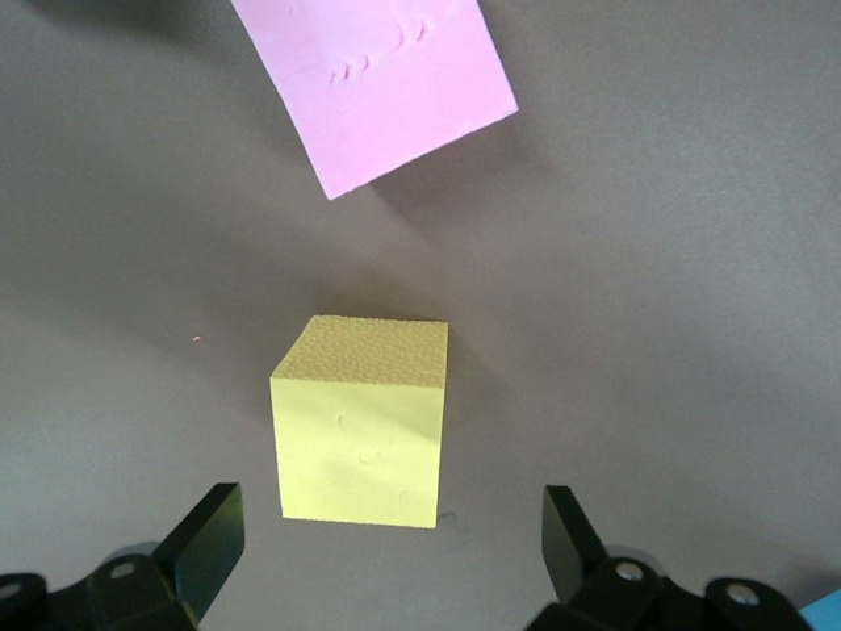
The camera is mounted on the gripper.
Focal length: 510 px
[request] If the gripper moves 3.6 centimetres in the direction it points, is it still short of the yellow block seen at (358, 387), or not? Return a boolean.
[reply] false
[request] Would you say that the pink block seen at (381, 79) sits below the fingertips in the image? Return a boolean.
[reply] False.
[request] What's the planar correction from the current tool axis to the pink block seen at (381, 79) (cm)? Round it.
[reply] 0 centimetres left and 13 centimetres up to line up with the pink block seen at (381, 79).
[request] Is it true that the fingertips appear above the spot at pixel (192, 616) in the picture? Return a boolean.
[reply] True.
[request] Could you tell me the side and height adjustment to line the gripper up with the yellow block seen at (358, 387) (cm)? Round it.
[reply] Jog 1 centimetre left and 4 centimetres up.
